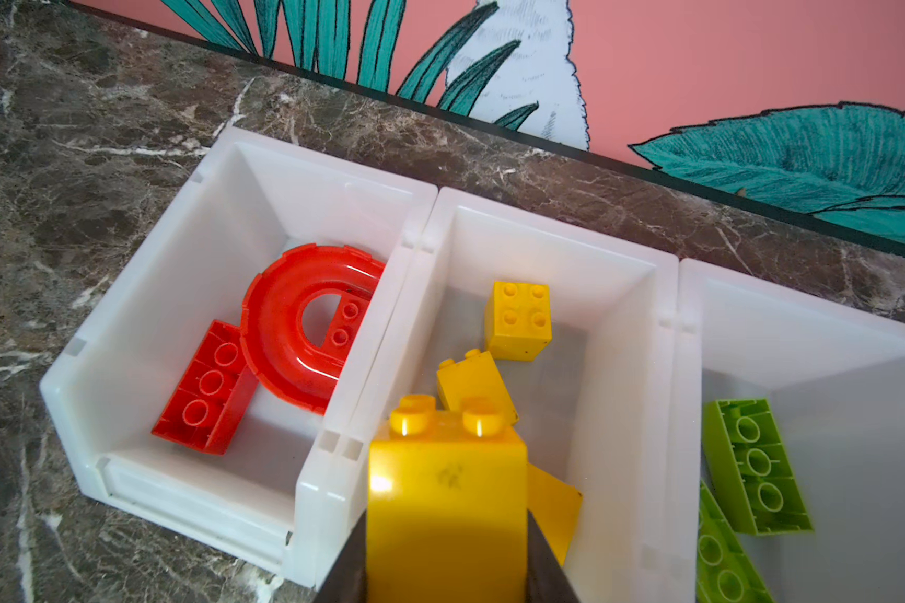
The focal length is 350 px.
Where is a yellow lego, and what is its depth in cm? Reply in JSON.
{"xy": [447, 528], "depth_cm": 7.0}
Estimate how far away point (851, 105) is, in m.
0.242
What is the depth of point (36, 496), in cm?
19.3
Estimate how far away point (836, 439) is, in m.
0.178
